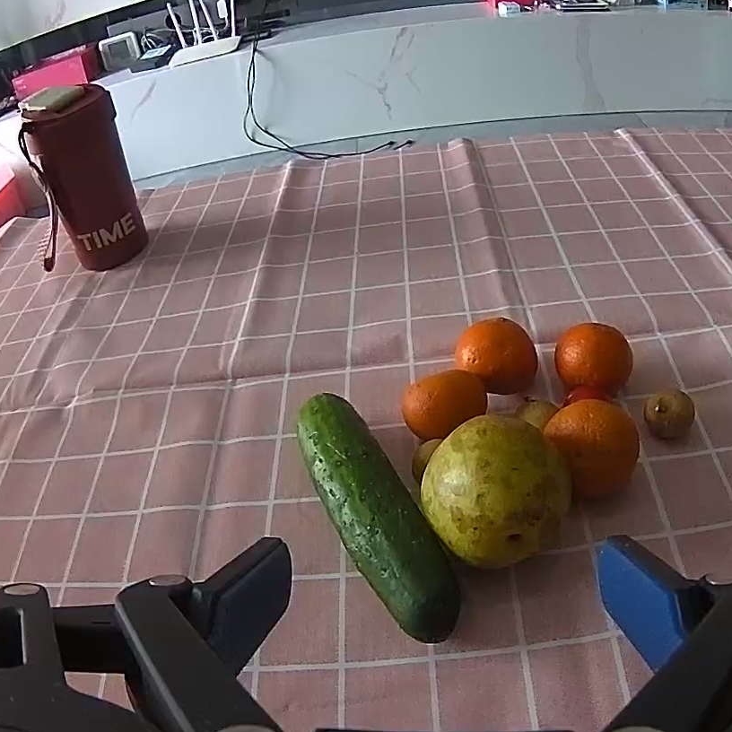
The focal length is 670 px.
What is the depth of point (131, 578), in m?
0.308
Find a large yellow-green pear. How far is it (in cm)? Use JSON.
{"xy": [495, 491], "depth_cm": 26.3}
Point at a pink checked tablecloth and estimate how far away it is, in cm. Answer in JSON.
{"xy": [172, 365], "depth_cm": 42.8}
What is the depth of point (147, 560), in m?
0.316
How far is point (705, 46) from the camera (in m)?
1.666
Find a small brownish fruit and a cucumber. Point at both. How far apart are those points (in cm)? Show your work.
Small brownish fruit: pixel (670, 414), depth ≈ 33.4 cm
Cucumber: pixel (376, 513), depth ≈ 28.5 cm
Gap in the image plane ≈ 15.2 cm
Depth gap = 33.4 − 28.5 = 4.9 cm
Straight-line distance = √(gap in the image plane² + depth gap²) = √(15.2² + 4.9²) = 16.0 cm
